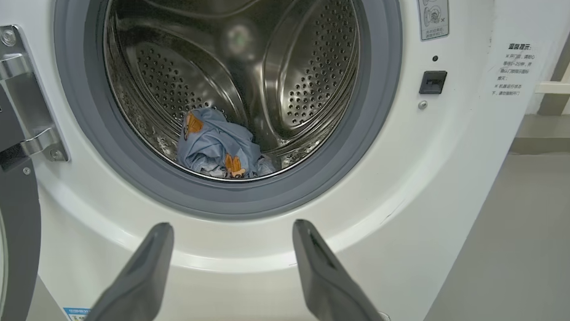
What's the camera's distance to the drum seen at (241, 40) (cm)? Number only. 56.1
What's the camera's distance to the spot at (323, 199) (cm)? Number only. 35.9
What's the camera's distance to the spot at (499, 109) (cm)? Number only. 30.3
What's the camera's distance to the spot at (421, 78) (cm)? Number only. 29.9
